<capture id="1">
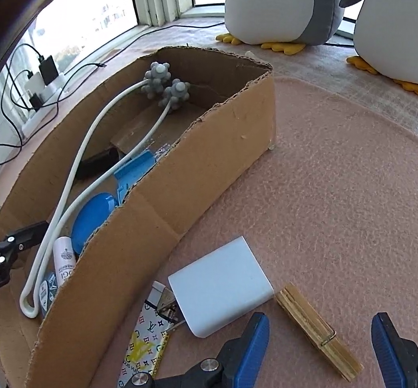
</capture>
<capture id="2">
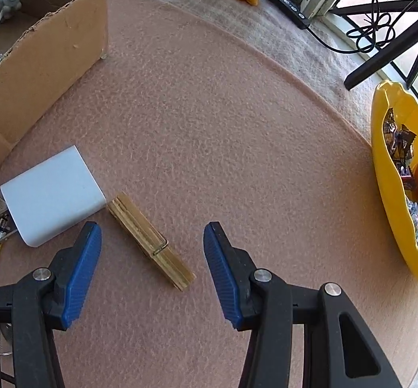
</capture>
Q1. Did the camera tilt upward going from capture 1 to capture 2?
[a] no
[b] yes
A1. a

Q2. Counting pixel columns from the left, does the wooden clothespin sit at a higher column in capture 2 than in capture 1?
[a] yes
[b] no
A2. b

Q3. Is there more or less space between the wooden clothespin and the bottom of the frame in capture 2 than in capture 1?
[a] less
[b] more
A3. b

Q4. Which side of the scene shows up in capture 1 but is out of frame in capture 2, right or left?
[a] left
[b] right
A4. a

